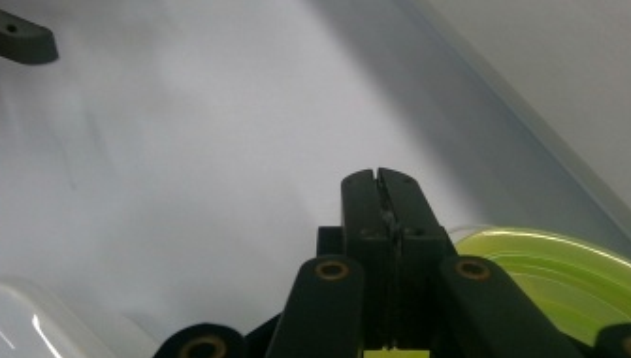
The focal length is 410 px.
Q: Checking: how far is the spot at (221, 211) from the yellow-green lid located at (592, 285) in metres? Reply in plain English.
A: Straight-line distance, the spot at (221, 211) to the yellow-green lid located at (592, 285): 0.144 m.
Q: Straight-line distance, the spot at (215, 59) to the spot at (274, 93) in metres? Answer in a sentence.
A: From the spot at (215, 59) to the spot at (274, 93) it is 0.041 m.
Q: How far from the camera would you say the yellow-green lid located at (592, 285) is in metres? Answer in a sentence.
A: The estimated depth of the yellow-green lid located at (592, 285) from the camera is 0.123 m.
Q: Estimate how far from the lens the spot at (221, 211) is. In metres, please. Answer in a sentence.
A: In this image, the depth of the spot at (221, 211) is roughly 0.185 m.
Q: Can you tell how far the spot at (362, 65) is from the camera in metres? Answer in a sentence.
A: The z-distance from the camera to the spot at (362, 65) is 0.205 m.
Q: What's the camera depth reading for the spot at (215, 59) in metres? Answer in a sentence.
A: The z-distance from the camera to the spot at (215, 59) is 0.221 m.
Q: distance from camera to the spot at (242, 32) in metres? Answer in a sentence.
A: The estimated depth of the spot at (242, 32) from the camera is 0.226 m.
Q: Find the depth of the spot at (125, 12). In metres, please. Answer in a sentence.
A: In this image, the depth of the spot at (125, 12) is roughly 0.245 m.
